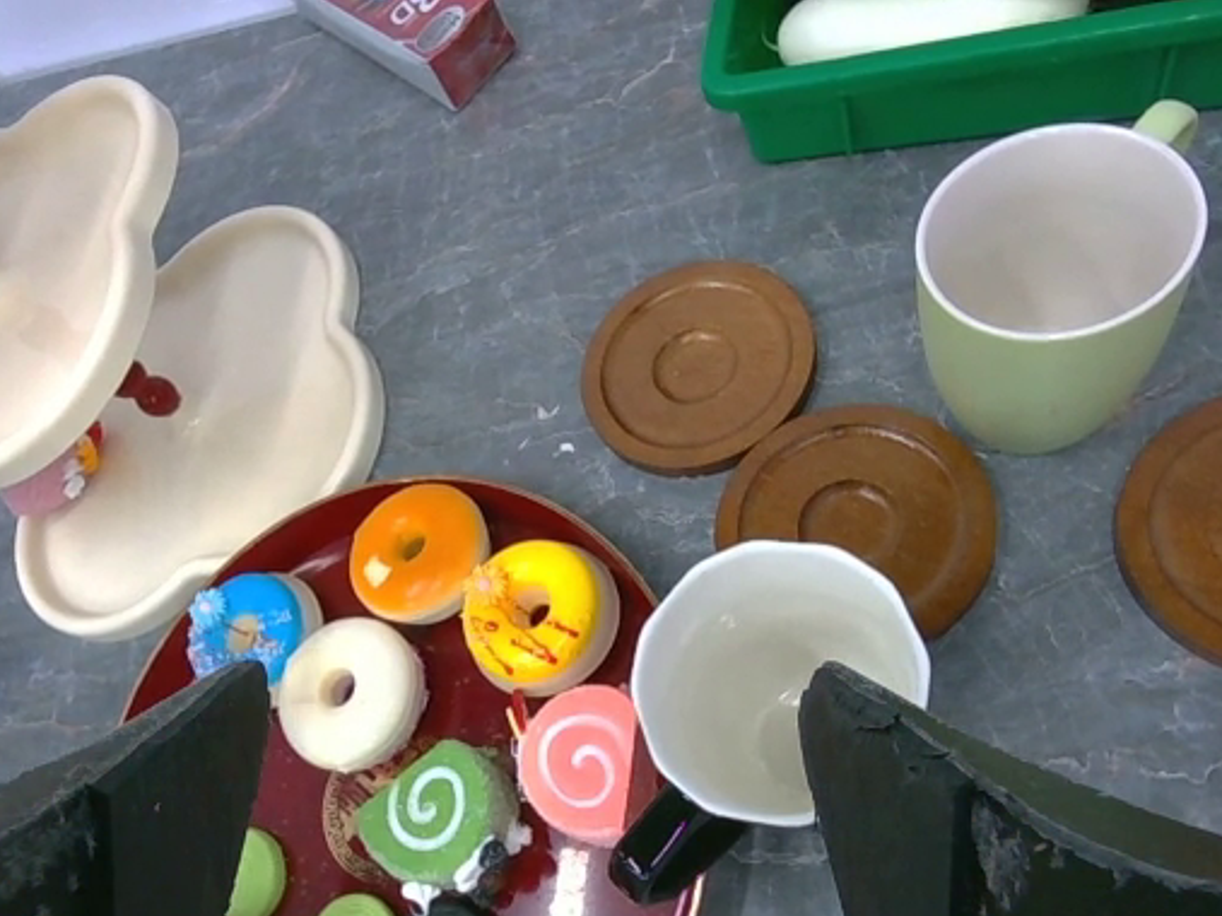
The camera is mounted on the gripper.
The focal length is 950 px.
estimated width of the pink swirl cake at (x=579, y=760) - 45mm.
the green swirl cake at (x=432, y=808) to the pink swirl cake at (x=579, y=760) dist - 65mm.
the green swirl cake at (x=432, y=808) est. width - 59mm.
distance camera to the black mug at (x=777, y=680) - 354mm.
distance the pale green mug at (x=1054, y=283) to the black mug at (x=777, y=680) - 187mm.
